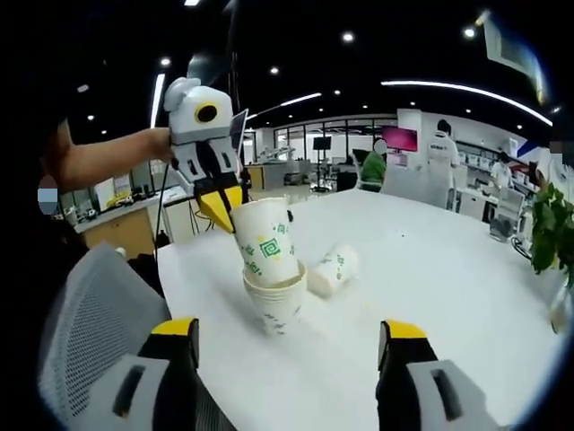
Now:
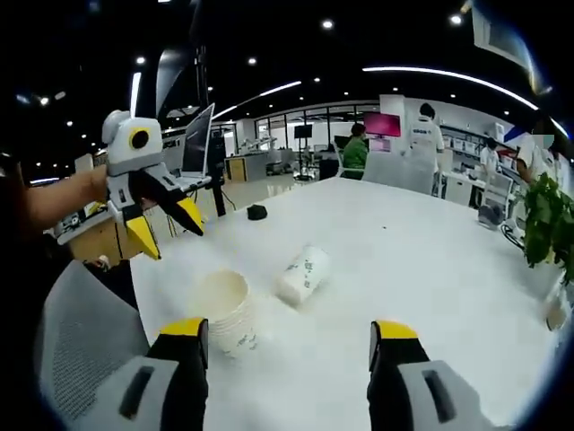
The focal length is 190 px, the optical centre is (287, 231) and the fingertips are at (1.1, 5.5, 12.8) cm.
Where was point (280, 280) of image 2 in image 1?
[314, 271]
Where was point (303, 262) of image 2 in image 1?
[336, 257]
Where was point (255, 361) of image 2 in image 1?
[288, 342]
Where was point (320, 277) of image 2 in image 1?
[350, 271]
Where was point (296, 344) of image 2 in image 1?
[326, 331]
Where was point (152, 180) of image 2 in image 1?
[213, 155]
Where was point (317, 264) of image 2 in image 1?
[348, 259]
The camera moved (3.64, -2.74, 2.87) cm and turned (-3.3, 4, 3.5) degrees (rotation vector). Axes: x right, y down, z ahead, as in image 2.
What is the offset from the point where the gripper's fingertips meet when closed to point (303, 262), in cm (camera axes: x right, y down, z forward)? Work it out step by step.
Match in image 1: (336, 257)
Lens distortion: too large to triangulate
Estimated depth ≈ 28.8 cm
Right of the camera = (x - centre x) · depth / focal length = (303 - 287) · 28.8 / 190 = 2.4 cm
Down from the camera = (y - centre y) · depth / focal length = (262 - 231) · 28.8 / 190 = 4.7 cm
From the fingertips = (right, down, depth) - fingertips = (2.4, 4.7, 28.8) - (1.1, 5.5, 12.8) = (1.3, -0.8, 16.0) cm
Between the fingers? no
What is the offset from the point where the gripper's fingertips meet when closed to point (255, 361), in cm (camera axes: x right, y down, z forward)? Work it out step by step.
Match in image 1: (288, 342)
Lens distortion: too large to triangulate
Estimated depth ≈ 20.0 cm
Right of the camera ≈ -4.2 cm
Down from the camera ≈ 16.8 cm
From the fingertips = (right, down, depth) - fingertips = (-4.2, 16.8, 20.0) - (1.1, 5.5, 12.8) = (-5.3, 11.3, 7.2) cm
Between the fingers? no
